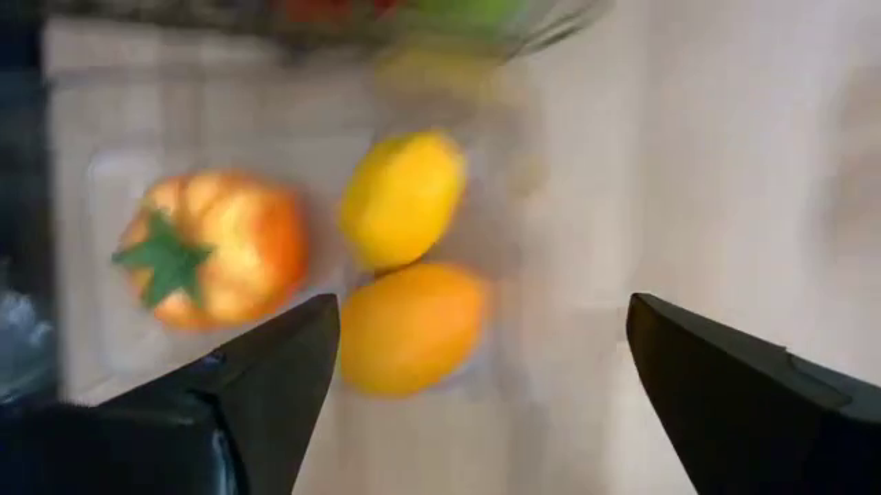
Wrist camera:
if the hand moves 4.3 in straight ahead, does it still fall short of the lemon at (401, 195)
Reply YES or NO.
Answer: NO.
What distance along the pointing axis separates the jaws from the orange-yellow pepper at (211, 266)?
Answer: 8.2 cm more.
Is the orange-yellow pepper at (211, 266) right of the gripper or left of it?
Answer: Should be left.
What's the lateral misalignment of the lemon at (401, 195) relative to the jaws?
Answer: From here, 2.6 cm to the left.
